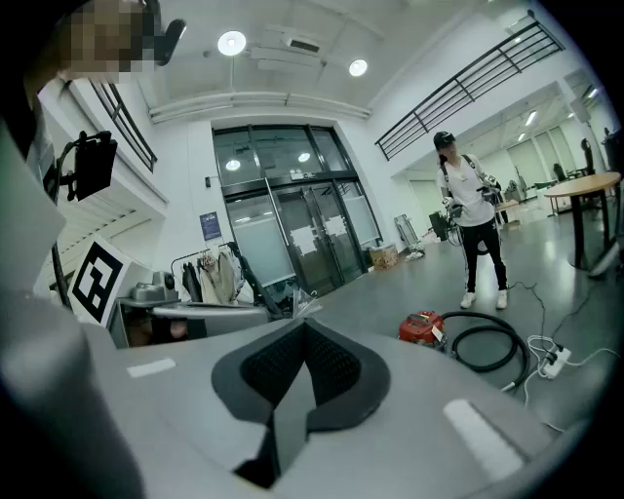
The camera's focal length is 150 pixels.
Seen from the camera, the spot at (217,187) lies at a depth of 2.3 m.
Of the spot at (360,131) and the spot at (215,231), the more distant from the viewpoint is the spot at (360,131).
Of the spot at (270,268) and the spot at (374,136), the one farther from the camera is the spot at (374,136).
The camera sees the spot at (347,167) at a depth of 4.1 m.
